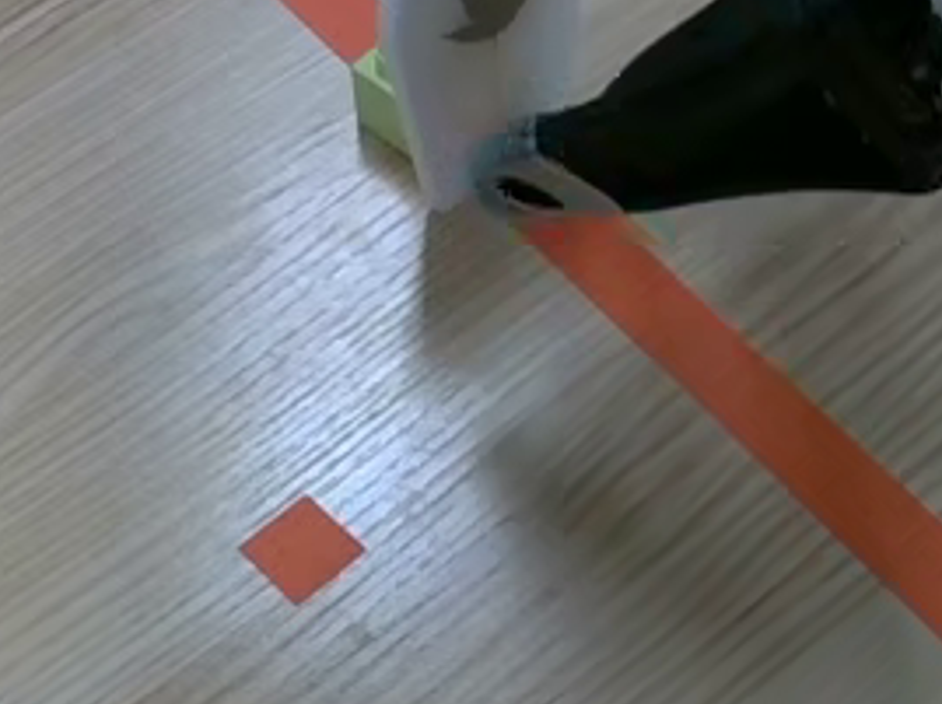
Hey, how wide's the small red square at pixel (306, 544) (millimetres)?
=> Somewhere near 19 mm.
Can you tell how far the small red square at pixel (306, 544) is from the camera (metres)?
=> About 0.306 m from the camera.
